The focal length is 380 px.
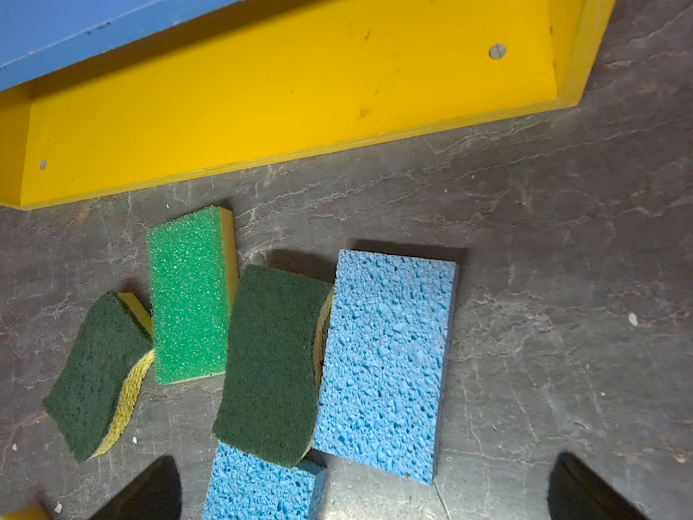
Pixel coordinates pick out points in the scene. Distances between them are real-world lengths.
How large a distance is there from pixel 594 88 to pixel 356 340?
197mm

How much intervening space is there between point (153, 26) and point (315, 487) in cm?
24.3

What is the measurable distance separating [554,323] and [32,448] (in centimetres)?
44.7

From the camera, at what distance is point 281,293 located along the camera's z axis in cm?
24.9

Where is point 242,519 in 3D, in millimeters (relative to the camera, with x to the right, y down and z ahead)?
(-67, 157, 247)

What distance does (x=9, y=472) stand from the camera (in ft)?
1.19

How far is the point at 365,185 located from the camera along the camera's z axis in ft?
0.87

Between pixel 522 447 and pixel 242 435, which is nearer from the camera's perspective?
pixel 522 447

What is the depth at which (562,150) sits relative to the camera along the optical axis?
8.61 inches

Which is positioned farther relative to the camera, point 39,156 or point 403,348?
point 39,156

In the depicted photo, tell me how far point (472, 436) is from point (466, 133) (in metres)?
0.17

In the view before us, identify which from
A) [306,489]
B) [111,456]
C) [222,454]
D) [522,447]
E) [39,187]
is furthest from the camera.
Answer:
[39,187]

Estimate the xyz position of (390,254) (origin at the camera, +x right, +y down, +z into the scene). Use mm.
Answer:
(30, -3, 251)

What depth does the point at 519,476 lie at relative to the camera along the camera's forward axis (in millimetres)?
204

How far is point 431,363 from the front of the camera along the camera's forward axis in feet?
0.71

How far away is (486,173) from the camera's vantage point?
0.23m

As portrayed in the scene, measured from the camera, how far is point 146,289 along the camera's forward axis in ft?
1.08

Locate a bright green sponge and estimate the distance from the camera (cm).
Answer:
(189, 292), 28.5 cm
